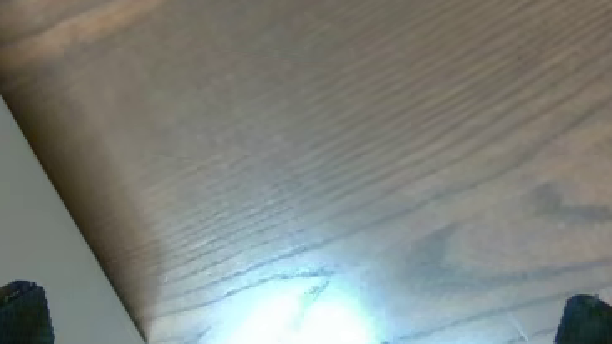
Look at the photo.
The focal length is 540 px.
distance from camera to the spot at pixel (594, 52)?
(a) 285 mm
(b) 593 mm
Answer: (a)
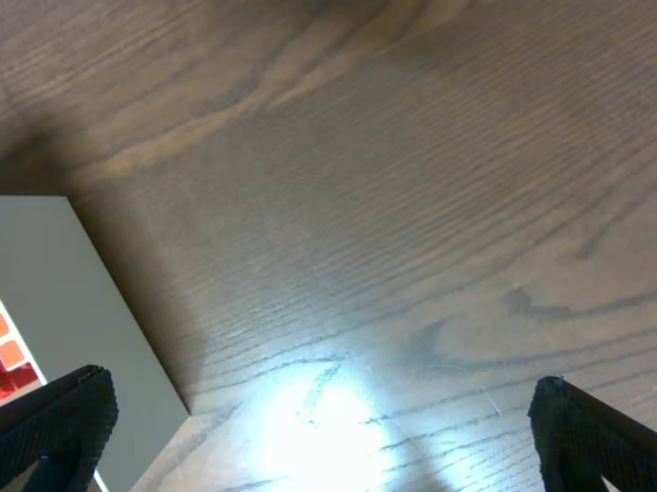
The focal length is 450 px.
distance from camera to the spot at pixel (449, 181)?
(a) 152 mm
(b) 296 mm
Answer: (b)
